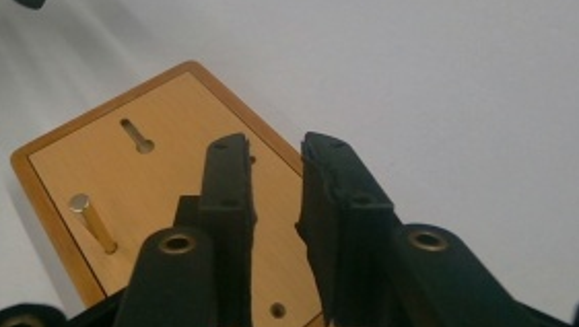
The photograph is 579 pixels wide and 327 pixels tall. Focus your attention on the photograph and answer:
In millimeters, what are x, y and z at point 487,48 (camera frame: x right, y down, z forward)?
(131, -78, 313)

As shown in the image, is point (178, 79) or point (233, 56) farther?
point (233, 56)

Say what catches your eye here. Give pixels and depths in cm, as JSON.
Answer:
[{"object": "thin brass-coloured metal pin", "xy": [93, 221], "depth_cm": 18.0}, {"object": "board", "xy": [161, 169], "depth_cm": 22.0}]

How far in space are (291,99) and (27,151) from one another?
15.4cm

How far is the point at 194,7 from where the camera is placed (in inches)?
13.00

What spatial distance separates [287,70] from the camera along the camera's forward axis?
0.293 m

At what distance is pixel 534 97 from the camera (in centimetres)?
28.7

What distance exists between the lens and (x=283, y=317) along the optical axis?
7.18 inches

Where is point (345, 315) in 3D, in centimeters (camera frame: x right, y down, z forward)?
(0.9, 2.5, 7.5)

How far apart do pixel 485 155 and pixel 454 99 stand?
42 millimetres

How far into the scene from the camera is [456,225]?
234mm

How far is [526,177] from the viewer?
9.94 inches

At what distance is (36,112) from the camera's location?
26.5cm

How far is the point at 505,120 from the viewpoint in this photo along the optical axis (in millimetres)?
275

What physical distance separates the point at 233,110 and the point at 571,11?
0.861 feet

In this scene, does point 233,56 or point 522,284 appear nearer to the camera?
point 522,284

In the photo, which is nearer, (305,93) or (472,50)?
(305,93)
